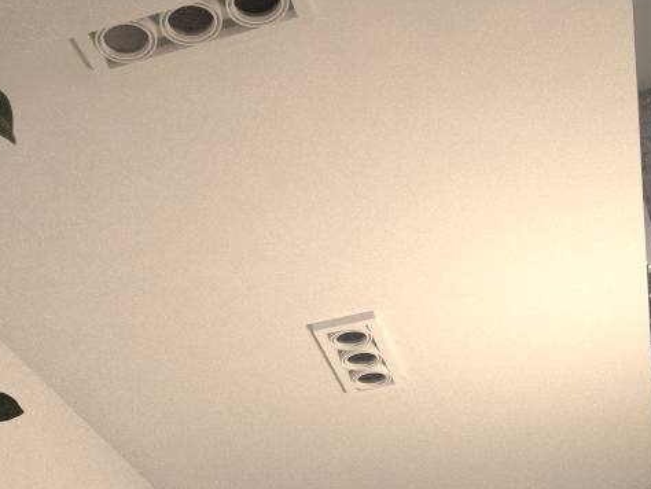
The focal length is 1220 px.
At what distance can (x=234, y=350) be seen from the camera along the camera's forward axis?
5013 mm

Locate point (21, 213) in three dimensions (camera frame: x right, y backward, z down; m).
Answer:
(-1.03, -4.08, -0.11)

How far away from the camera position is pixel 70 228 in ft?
13.7

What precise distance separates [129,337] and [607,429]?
8.30 ft

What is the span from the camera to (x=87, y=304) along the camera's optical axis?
181 inches

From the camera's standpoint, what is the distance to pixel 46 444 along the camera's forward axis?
495cm

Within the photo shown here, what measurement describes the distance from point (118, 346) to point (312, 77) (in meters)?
1.71

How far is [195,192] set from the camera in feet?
13.4

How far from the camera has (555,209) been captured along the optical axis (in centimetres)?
439

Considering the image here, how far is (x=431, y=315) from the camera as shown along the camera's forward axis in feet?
16.2

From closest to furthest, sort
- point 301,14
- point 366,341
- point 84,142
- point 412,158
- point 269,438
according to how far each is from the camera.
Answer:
point 301,14 → point 84,142 → point 412,158 → point 366,341 → point 269,438

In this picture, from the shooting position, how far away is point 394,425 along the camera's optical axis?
5.76 m

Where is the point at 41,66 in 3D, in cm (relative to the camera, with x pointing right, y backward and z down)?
(-82, -351, -51)

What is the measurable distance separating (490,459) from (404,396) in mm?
941

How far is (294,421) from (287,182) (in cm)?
184

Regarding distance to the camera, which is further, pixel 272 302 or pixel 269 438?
pixel 269 438

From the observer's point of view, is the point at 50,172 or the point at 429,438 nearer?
the point at 50,172

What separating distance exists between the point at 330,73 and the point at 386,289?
50.0 inches

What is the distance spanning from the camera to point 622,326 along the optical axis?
5.15 m

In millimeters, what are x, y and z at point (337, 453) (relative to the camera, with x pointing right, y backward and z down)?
(58, -5977, 1036)

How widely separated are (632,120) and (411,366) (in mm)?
1677

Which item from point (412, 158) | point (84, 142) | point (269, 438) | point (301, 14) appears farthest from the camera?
point (269, 438)

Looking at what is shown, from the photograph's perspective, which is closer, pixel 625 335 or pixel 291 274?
pixel 291 274
